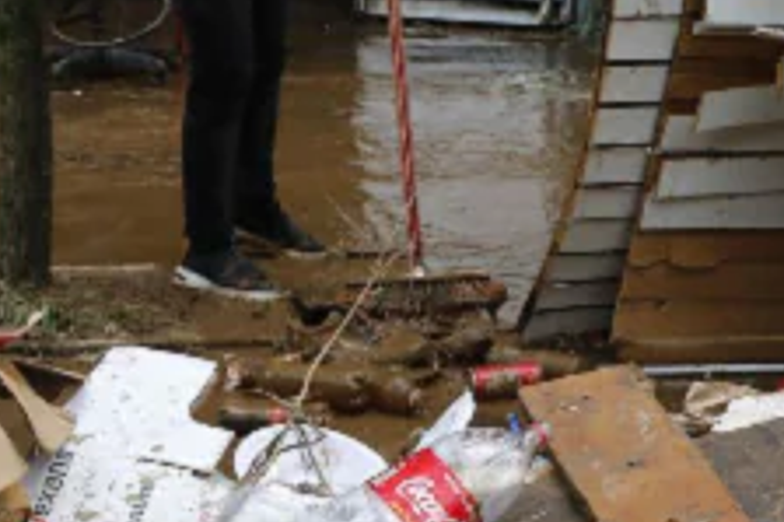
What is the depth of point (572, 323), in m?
5.551
